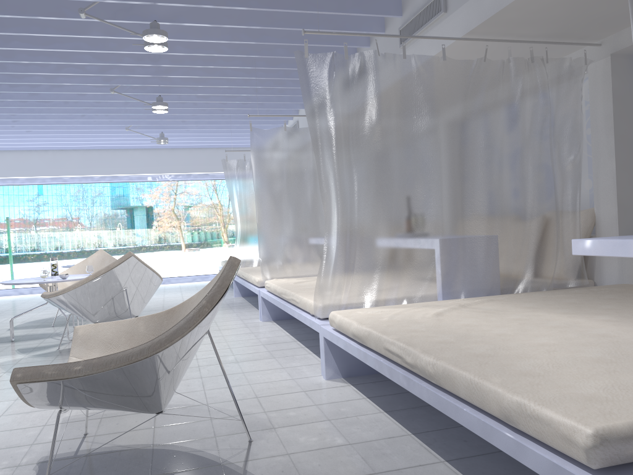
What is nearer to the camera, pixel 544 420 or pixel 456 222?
pixel 544 420

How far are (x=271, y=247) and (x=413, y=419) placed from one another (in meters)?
3.12

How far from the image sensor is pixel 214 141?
9721 millimetres

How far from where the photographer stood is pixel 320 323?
3.20 meters

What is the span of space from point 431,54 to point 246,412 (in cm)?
268

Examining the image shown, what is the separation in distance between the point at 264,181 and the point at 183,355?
11.4 ft

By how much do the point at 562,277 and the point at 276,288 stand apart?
2.17 m

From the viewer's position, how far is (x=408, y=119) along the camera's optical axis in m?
3.29

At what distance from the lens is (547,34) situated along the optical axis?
3.46 meters

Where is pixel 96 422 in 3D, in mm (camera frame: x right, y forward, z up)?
(-1031, 2564, -866)

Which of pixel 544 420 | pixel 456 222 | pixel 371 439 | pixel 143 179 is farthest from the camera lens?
pixel 143 179

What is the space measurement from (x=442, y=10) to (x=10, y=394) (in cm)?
353

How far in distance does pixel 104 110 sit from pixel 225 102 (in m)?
1.60

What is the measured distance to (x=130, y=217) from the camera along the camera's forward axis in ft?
37.4

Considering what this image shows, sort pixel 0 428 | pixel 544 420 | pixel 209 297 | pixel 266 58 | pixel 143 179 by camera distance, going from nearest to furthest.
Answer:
pixel 544 420 < pixel 209 297 < pixel 0 428 < pixel 266 58 < pixel 143 179

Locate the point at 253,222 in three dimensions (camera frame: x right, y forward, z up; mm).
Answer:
(-856, 7480, 198)

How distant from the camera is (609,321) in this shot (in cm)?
222

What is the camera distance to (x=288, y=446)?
215cm

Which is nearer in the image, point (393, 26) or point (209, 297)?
point (209, 297)

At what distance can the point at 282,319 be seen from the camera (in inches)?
207

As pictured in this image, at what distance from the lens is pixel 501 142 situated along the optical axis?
3.42m

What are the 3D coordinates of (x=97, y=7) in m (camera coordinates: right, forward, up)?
(-1.59, 3.98, 1.67)

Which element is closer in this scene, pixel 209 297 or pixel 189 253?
pixel 209 297
